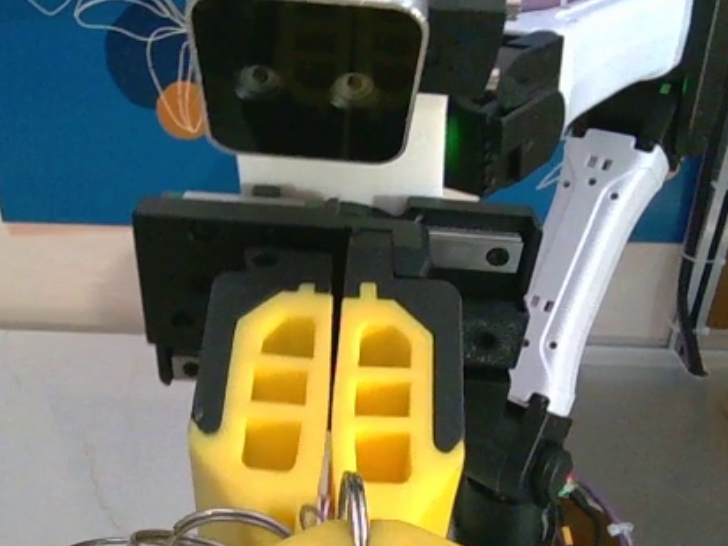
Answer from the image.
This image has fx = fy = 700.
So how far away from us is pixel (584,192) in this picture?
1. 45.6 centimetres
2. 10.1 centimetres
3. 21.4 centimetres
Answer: 1.
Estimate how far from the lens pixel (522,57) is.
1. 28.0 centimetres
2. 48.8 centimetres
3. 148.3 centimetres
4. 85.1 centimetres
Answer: 1.
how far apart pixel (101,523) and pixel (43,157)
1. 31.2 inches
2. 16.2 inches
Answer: 2.
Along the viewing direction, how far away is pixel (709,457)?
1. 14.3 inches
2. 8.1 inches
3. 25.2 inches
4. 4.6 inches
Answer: 3.
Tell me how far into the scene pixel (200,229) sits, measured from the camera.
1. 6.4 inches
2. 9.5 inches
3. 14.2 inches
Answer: 1.
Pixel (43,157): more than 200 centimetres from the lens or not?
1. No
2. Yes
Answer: 1.
